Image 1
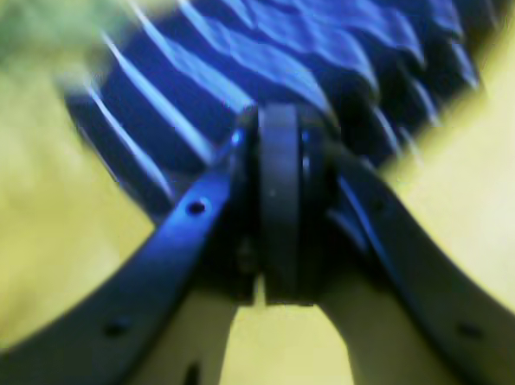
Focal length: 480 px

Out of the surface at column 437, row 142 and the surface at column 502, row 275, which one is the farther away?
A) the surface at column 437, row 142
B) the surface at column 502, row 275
A) the surface at column 437, row 142
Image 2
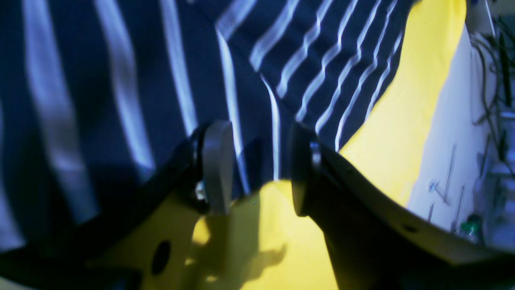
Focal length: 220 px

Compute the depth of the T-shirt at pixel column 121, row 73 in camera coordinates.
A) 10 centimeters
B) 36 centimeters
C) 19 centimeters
A) 10 centimeters
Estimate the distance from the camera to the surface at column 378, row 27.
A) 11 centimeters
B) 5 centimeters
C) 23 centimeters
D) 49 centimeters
C) 23 centimeters
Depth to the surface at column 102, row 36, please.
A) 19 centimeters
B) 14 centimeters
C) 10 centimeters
C) 10 centimeters
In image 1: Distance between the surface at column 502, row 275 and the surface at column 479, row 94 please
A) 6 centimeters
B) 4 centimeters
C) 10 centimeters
C) 10 centimeters
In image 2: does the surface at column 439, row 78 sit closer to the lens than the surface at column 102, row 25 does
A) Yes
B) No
B) No
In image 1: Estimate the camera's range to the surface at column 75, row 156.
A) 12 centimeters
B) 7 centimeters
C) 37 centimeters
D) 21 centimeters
C) 37 centimeters
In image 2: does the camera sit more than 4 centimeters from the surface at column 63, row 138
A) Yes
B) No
A) Yes
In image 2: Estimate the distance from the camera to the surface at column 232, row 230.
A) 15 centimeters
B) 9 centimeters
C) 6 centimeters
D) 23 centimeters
A) 15 centimeters
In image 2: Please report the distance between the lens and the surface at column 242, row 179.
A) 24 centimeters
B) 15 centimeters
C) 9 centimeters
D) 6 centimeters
B) 15 centimeters
